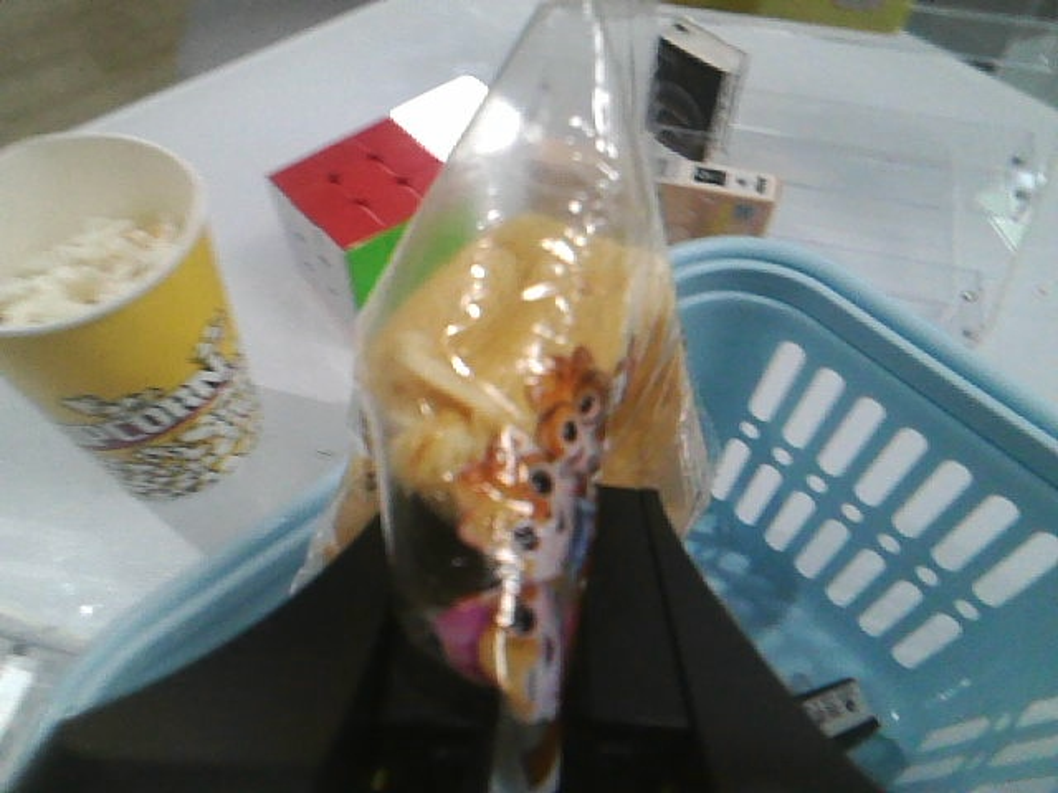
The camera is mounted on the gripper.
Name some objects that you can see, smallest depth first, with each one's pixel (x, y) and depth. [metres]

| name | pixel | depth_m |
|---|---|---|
| small black object | [328, 693] | 0.068 |
| blue plastic basket | [194, 615] | 0.239 |
| small black object | [840, 709] | 0.333 |
| blue plastic basket | [883, 516] | 0.339 |
| yellow popcorn cup | [152, 380] | 0.366 |
| Rubik's cube | [344, 207] | 0.466 |
| small brown box | [698, 199] | 0.489 |
| clear acrylic box | [934, 213] | 0.589 |

